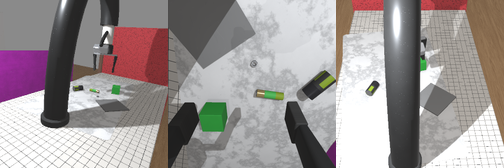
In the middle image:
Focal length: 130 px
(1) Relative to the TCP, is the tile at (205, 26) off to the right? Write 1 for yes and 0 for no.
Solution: 0
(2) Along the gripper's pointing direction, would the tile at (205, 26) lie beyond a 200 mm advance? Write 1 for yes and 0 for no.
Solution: 0
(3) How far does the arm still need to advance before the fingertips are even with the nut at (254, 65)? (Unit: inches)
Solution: 4.8 in
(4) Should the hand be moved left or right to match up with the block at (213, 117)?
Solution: Left
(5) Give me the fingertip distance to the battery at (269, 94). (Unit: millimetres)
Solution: 129 mm
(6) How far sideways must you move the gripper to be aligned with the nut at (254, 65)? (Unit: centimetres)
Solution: Right by 1.2 cm
